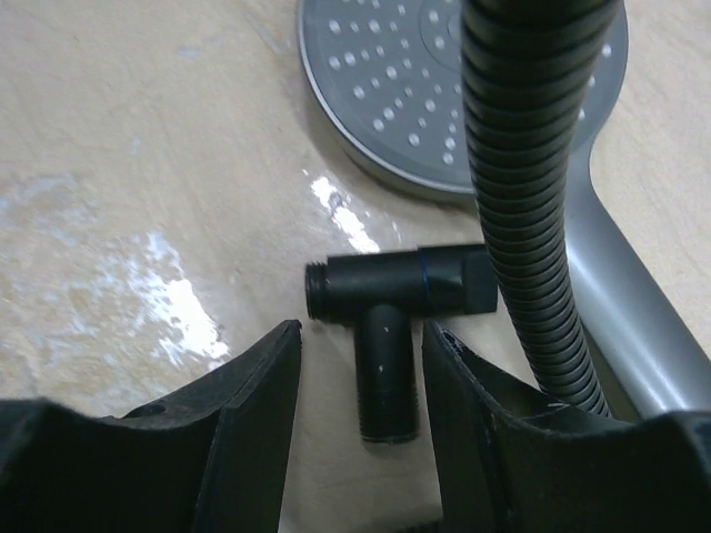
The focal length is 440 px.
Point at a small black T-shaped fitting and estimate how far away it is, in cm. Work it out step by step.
Location: (373, 293)
Edge pixels: (397, 252), (415, 437)
Size in pixels = sqrt((415 - 397)^2 + (437 - 252)^2) = 186 px
Physical size ≈ 6.2 cm
Distance from the camera = focal length * physical size / size in pixels = 440 * 6.2 / 186 = 14.7 cm
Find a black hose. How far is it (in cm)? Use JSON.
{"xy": [529, 52], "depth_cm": 4.5}
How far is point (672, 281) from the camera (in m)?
0.167
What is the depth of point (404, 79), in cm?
14.8
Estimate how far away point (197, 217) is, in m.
0.165
